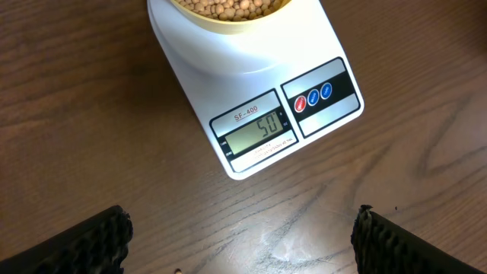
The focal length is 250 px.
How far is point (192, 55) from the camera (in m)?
0.203
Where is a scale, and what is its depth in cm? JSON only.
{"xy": [251, 69], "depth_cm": 20.8}
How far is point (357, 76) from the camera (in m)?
0.260
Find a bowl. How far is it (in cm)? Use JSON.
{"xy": [229, 30], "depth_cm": 18.3}
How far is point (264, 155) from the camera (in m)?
0.228
